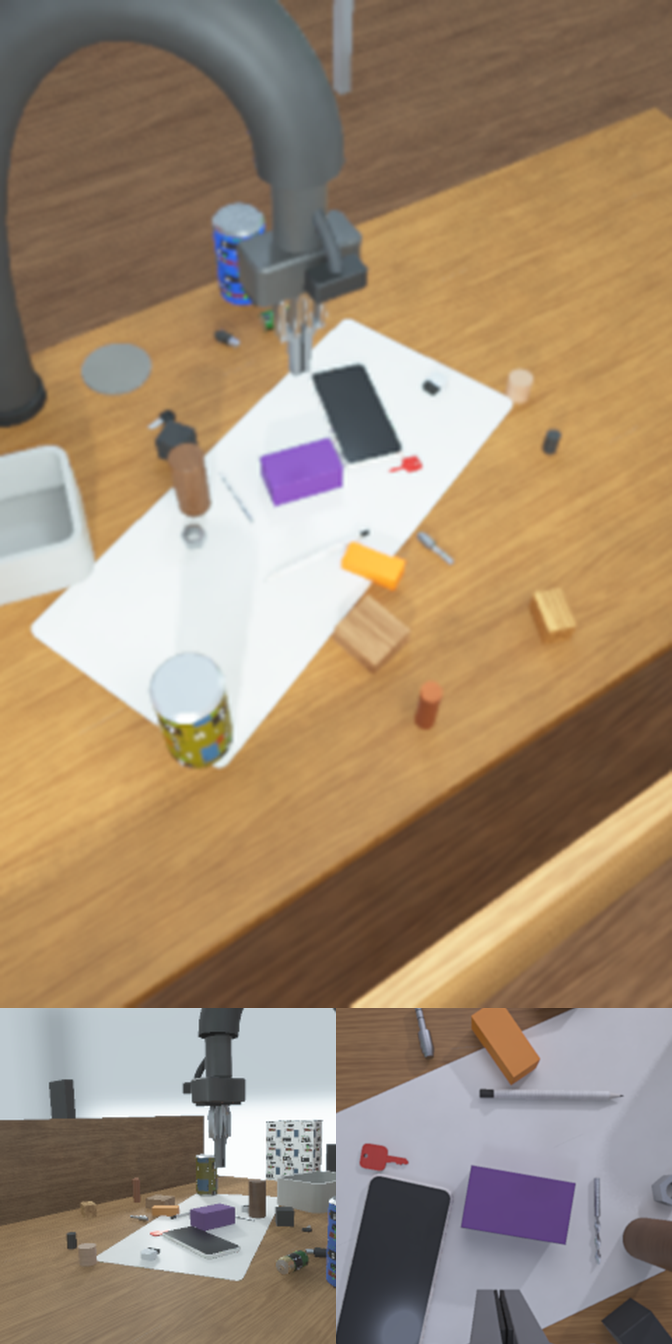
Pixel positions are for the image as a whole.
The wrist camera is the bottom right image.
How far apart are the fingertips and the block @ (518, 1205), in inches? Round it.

4 inches from the fingertips.

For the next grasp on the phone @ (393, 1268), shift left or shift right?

Hmm, left.

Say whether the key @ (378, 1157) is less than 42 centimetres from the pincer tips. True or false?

True

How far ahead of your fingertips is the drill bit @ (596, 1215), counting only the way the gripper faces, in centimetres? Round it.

Approx. 13 centimetres.

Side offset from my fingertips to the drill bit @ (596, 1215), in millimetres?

Just about 99 millimetres to the right.

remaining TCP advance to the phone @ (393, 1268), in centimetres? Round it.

Around 12 centimetres to go.

